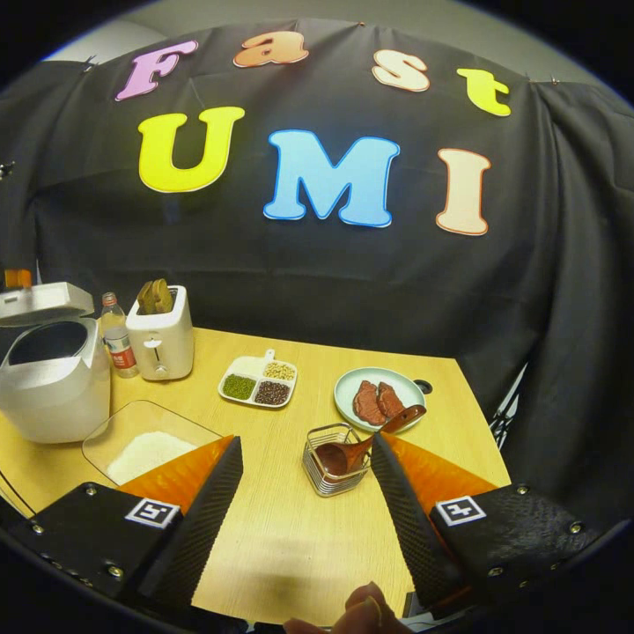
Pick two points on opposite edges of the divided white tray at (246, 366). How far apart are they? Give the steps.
Real span ~ 15.7 cm
Edge pixels: (227, 369), (295, 384)
Apparent span = sqrt((295 - 227)**2 + (384 - 369)**2) = 70 px
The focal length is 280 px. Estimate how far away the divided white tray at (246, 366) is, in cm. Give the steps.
Distance = focal length * real span / apparent span = 280 * 15.7 / 70 = 62.8 cm
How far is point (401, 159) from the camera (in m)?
0.604
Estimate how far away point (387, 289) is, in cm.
77.2
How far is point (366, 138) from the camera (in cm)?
58.6
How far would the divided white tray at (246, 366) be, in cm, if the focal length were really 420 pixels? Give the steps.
Distance = focal length * real span / apparent span = 420 * 15.7 / 70 = 94.2 cm
